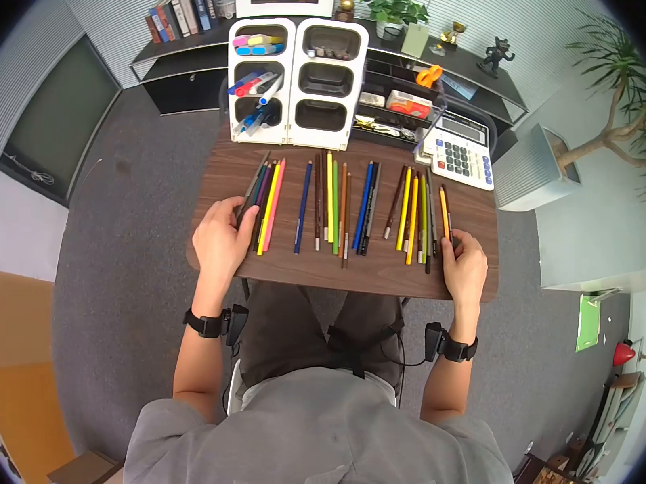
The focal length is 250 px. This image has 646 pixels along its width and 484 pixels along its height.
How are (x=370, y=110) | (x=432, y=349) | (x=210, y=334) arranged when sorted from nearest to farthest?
(x=210, y=334) → (x=432, y=349) → (x=370, y=110)

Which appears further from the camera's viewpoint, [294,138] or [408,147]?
[408,147]

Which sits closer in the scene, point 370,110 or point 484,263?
point 484,263

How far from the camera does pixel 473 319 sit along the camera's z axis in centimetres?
33.0

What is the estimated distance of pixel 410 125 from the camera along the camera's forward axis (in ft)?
1.441

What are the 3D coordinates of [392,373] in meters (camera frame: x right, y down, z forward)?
(0.165, 0.306, 0.504)

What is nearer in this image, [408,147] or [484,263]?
[484,263]

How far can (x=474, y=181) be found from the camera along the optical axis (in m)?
0.427

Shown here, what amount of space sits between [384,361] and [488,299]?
0.272 metres

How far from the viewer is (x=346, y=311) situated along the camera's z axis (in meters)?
0.610

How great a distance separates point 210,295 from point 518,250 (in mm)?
1767

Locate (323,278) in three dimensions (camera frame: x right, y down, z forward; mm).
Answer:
(1, 57, 380)

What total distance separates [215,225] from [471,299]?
1.304ft

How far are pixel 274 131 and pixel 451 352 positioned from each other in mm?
481

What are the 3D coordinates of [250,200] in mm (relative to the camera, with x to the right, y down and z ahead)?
(-120, -69, 397)

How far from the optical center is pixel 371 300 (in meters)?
0.587

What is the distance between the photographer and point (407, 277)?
0.394 metres

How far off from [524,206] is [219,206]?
5.781 ft

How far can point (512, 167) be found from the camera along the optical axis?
114.0cm

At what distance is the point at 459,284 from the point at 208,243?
0.380 m

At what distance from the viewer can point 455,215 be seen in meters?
0.416

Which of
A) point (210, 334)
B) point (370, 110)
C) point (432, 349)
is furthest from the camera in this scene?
point (370, 110)

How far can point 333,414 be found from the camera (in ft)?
0.845
